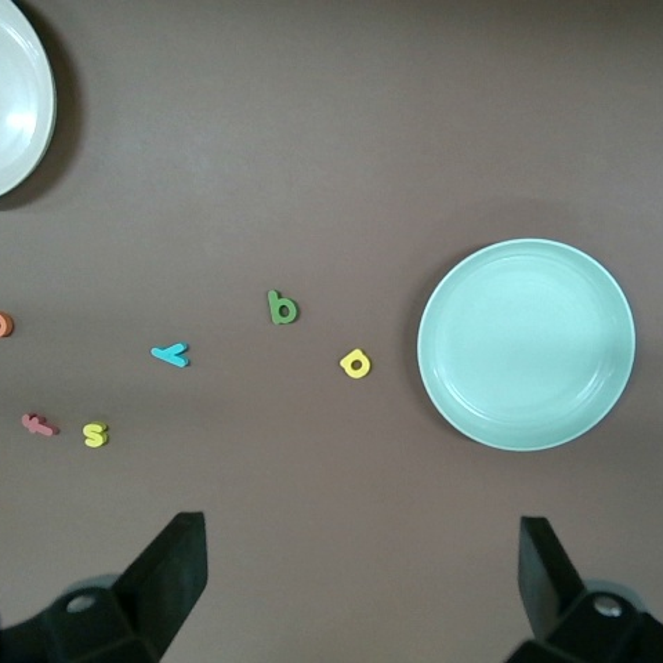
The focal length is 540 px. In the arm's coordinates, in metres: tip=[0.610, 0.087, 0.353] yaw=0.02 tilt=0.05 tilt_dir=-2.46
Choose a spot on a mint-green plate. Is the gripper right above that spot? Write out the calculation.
Mint-green plate: at (526, 334)
Going straight down, the gripper lands at: (403, 341)
Gap right in the image ≈ 0.117 m
Gap up in the image ≈ 0.007 m
Image right, in the arm's axes = (cos(yaw), sin(yaw)) = (cos(0.02), sin(0.02)) = (1.000, 0.020)
Image up, in the arm's axes = (-sin(yaw), cos(yaw)) = (-0.020, 1.000)
Move = gap right · image right + gap up · image up = 0.117 · (1.000, 0.020) + 0.007 · (-0.020, 1.000) = (0.117, 0.009) m
Target = tip + move = (0.610, 0.087) + (0.117, 0.009) = (0.727, 0.096) m
Length of the move = √(0.117² + 0.009²) = 0.117 m
Lined up (within 0.02 m)? 0.117 ≥ 0.02, so no
